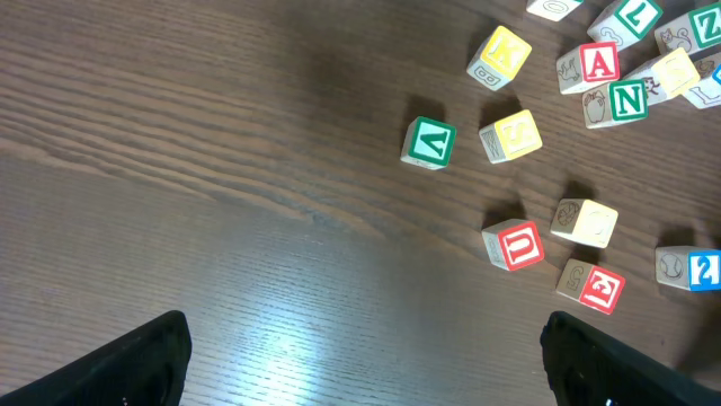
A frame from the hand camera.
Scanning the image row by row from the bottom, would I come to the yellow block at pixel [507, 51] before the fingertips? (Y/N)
N.
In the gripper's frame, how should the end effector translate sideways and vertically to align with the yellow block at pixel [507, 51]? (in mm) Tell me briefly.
Shift 106 millimeters to the right and 55 millimeters up.
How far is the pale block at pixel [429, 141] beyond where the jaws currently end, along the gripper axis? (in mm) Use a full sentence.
The remaining forward travel before the fingers are even with the pale block at pixel [429, 141] is 185 millimeters.
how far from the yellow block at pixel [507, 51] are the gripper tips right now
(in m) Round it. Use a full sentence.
Distance from the claw tips to the yellow block at pixel [507, 51] is estimated at 0.25 meters.
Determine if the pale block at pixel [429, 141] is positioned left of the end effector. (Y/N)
N
